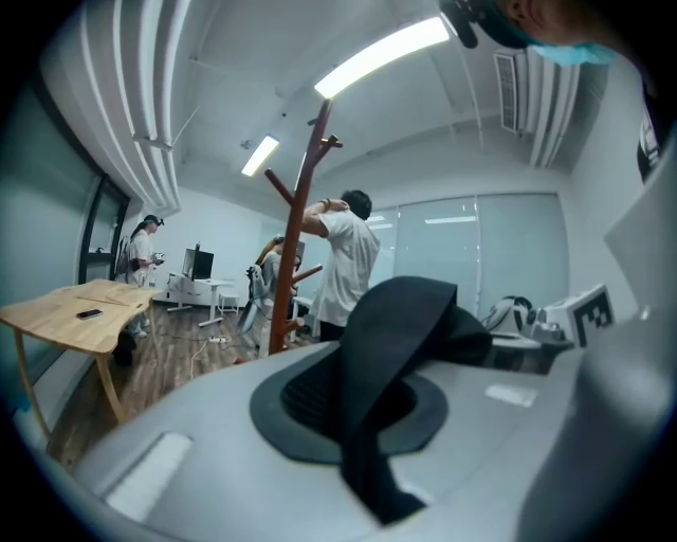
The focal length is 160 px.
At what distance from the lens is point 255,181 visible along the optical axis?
149.26 inches

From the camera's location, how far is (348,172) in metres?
3.309

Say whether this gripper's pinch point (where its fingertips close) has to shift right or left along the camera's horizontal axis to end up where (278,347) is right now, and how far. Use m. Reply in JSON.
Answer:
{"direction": "left", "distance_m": 0.147}

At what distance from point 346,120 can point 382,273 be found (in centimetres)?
252.3

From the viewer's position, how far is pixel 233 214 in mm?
3493

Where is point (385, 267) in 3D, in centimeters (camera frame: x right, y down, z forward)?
(73.4, -1.1, 247.4)

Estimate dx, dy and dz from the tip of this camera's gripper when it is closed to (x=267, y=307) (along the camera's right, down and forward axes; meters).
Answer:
(-0.891, 0.431, 1.715)

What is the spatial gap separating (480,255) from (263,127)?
12.630ft

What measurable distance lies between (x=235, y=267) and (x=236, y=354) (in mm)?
2452

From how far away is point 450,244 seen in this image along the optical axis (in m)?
1.878

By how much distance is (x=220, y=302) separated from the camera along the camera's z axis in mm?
3328

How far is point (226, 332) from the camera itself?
92.36 inches

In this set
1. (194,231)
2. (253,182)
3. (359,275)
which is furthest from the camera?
(253,182)

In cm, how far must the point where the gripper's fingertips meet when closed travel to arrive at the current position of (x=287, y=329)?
25.1

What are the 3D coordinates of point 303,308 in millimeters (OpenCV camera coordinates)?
(-719, 807, 3069)

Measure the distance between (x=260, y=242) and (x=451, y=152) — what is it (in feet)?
15.187

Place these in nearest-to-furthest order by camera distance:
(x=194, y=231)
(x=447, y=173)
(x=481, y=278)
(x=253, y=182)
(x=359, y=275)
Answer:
1. (x=359, y=275)
2. (x=481, y=278)
3. (x=447, y=173)
4. (x=194, y=231)
5. (x=253, y=182)

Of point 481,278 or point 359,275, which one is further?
point 481,278

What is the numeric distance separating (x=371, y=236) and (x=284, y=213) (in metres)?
4.245

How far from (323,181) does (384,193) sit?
6.370ft

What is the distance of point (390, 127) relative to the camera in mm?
1981

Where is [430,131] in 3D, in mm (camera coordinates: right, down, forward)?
(1564, -2354, 2029)

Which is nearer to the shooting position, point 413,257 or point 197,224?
point 413,257

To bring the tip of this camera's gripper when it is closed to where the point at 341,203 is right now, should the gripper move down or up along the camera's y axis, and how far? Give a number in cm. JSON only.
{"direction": "up", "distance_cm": 47.3}

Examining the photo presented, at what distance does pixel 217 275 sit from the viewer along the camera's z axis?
3289 mm

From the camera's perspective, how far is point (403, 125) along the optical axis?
74.18 inches

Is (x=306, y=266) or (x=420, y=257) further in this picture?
(x=306, y=266)
